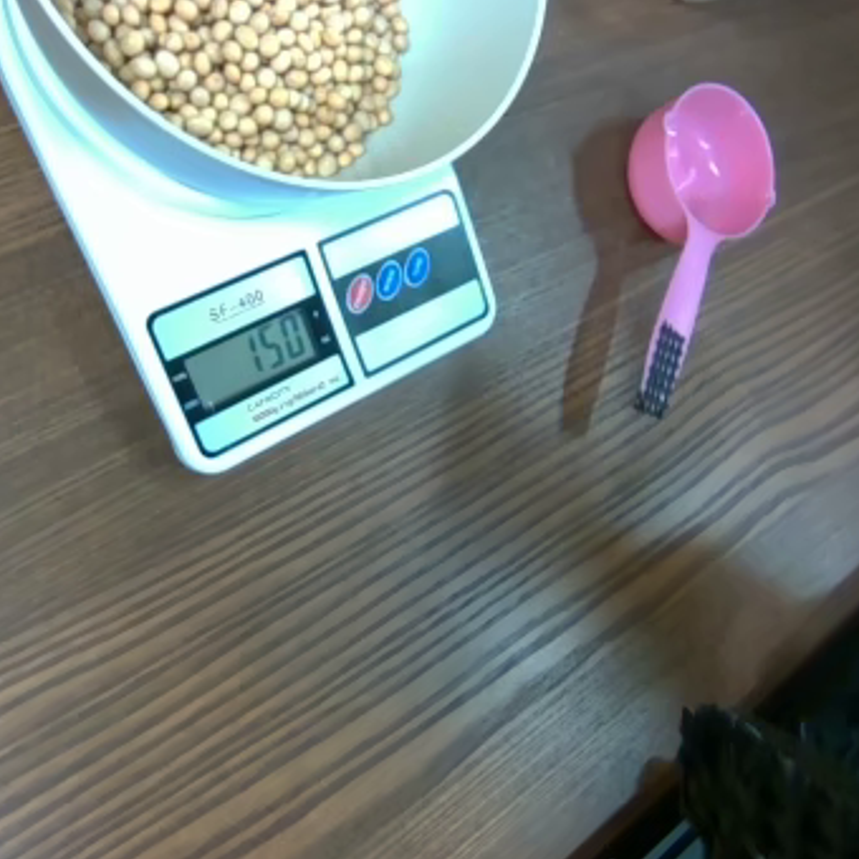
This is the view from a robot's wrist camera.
Q: Side of the pink scoop with respect to the end effector: left or right?
A: Right
Q: Side of the display with respect to the end effector: left or right?
A: Left
Q: Side of the scale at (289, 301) with respect to the end effector: left or right?
A: Left
Q: Tell me whether the jaws would still fall short of the scale once pushed 400 millimeters along their axis. Yes or no?
A: No
Q: the depth at the pink scoop?
A: 409 millimeters
Q: how far is the display in front of gripper along the direction its pointing
A: 216 millimeters
